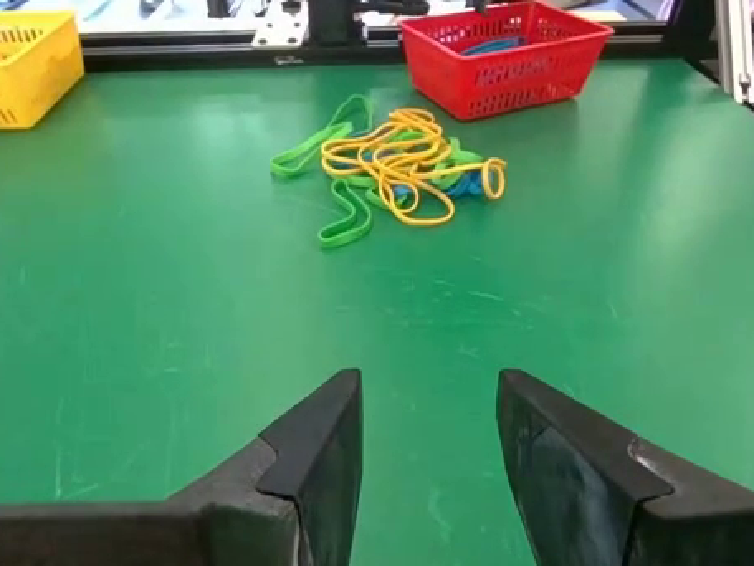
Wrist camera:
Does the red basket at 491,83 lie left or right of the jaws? Looks like right.
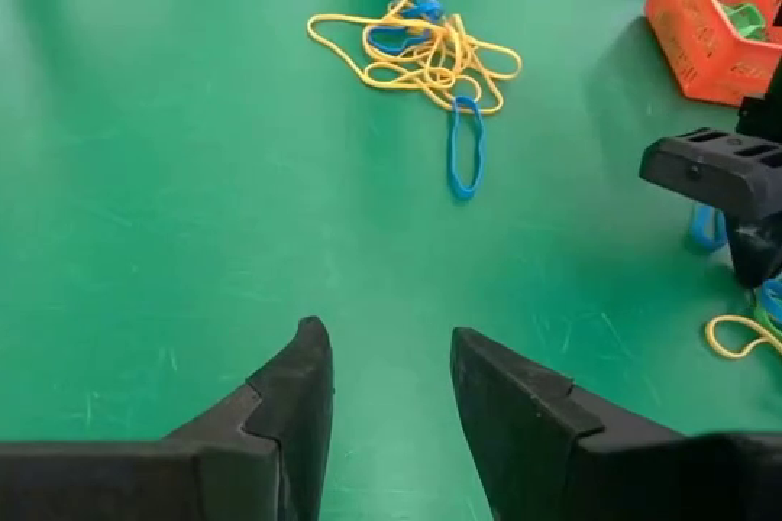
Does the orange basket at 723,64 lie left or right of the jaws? Looks like right.
